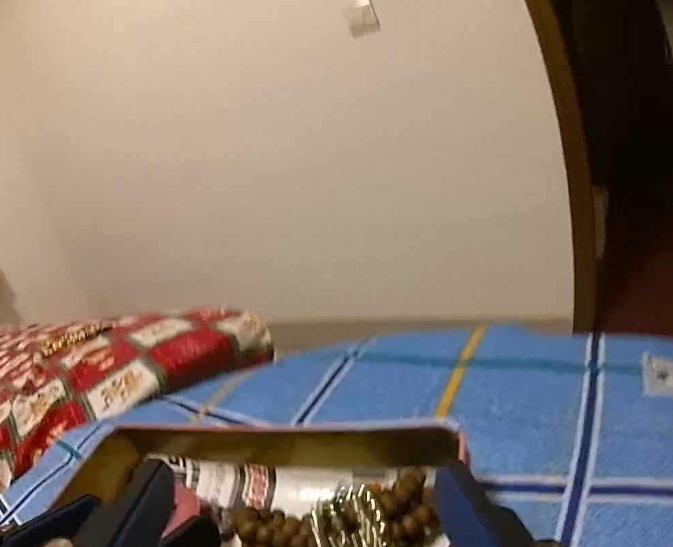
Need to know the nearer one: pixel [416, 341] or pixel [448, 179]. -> pixel [416, 341]
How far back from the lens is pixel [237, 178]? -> roughly 53.6 in
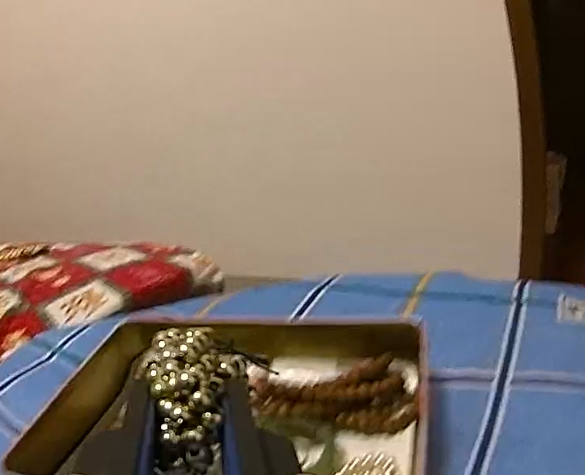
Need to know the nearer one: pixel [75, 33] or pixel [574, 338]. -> pixel [574, 338]
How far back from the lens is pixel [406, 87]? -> roughly 47.1 in
